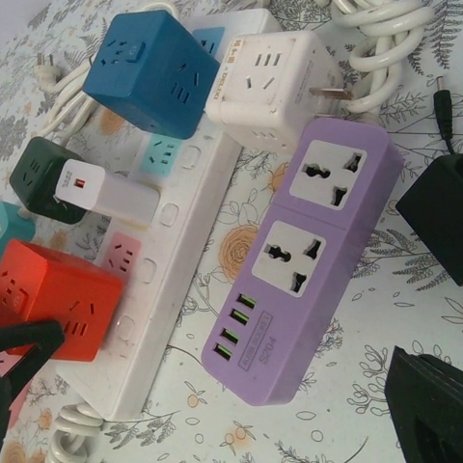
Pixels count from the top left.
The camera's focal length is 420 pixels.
Q1. The white power strip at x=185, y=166 is the goal: which vertical direction on screen gets the blue cube at x=154, y=69 there?
A1. down

Q2. Which way should someone move the blue cube at x=154, y=69 so it appears centred left-to-right in the photo, with the camera unchanged?
A2. right

Q3. Horizontally in the frame, is the hand to the right or left of the white power strip?
A3. right

